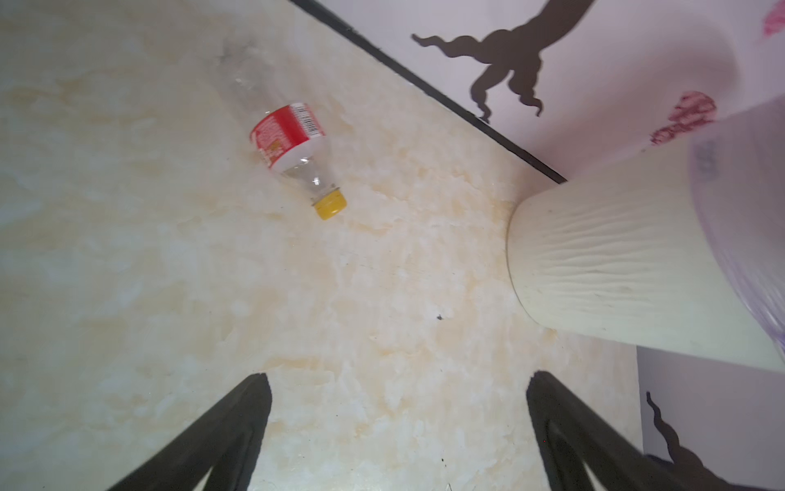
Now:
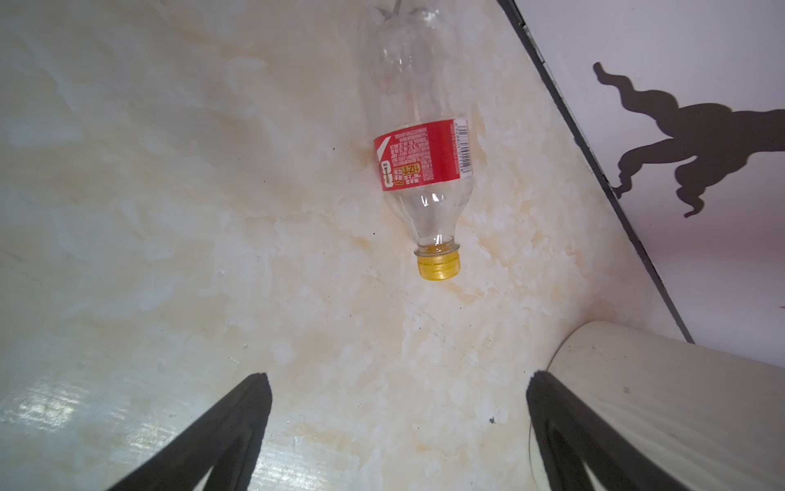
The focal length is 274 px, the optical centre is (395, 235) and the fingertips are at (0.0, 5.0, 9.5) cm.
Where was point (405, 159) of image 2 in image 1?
[269, 141]
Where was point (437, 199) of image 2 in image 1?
[302, 159]
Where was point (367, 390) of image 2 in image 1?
[320, 320]
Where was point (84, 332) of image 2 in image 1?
[86, 333]
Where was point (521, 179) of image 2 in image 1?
[390, 134]
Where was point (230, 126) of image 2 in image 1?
[145, 167]
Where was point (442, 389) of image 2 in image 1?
[385, 304]
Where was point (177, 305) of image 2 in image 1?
[147, 296]
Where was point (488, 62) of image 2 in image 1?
[328, 63]
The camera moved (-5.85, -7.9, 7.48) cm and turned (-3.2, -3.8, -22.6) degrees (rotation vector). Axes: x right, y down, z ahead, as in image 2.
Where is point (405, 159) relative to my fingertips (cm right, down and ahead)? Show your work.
Match in image 1: (269, 141)
Lens distortion: small
With the camera's turn undone = (269, 141) rotated by (3.2, 3.8, 22.6) degrees = (335, 88)
Disparity in y = 88 − 159 = -71 px
Pixels from centre = 88 − 235 = -147 px
Depth = (focal length × move down − pixels from centre × move ahead) / disparity = (274 × (-7.9) − (-147) × 7.48) / (-71) = (-2164.6 − (-1099.56)) / (-71) = -1065.04 / (-71) = 15.0 cm
Right of the camera ≈ 0.6 cm
Down from the camera ≈ -3.9 cm
Offset = (right, down, depth) − fingertips = (0.6, -3.9, 15.0) − (0.0, 5.0, 9.5) = (0.6, -8.9, 5.5) cm
Would the fingertips close on that exact spot? no
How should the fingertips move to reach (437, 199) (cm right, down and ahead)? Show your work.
Match in image 1: (302, 159)
Lens distortion: small
With the camera's turn undone = (302, 159) rotated by (3.2, 3.8, 22.6) degrees = (359, 117)
Disparity in y = 117 − 199 = -82 px
Pixels from centre = 117 − 235 = -118 px
Depth = (focal length × move down − pixels from centre × move ahead) / disparity = (274 × (-7.9) − (-118) × 7.48) / (-82) = (-2164.6 − (-882.64)) / (-82) = -1281.96 / (-82) = 15.6 cm
Right of the camera = (x − centre x) × depth / focal length = (437 − 395) × 15.6 / 274 = 2.4 cm
Down from the camera = (y − centre y) × depth / focal length = (199 − 235) × 15.6 / 274 = -2.0 cm
Offset = (right, down, depth) − fingertips = (2.4, -2.0, 15.6) − (0.0, 5.0, 9.5) = (2.4, -7.0, 6.1) cm
Would the fingertips close on that exact spot? no
